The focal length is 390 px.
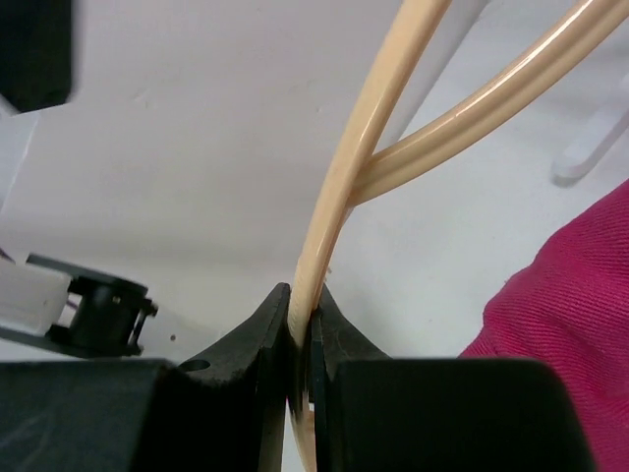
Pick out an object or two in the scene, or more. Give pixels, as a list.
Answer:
- hanger [344, 188]

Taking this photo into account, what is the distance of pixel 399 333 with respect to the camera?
1.871ft

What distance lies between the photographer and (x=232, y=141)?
27.42 inches

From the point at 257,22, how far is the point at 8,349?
2.062ft

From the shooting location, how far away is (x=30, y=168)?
24.22 inches

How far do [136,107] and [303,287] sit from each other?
64.2cm

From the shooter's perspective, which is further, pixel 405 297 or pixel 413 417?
pixel 405 297

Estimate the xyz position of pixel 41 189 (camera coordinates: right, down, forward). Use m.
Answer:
(-0.453, -0.082, 0.634)

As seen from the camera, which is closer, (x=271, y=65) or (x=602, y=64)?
(x=602, y=64)

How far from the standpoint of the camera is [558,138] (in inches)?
18.71

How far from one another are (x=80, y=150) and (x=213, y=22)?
11.80 inches

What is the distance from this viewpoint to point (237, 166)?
71.9cm

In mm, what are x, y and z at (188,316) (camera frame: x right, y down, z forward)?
(-274, 165, 829)

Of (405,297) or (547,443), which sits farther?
(405,297)

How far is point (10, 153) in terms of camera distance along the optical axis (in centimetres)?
57.7

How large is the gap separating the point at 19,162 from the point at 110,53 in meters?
0.217

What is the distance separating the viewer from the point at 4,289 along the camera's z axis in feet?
1.055

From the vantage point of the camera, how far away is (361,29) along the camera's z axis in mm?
674
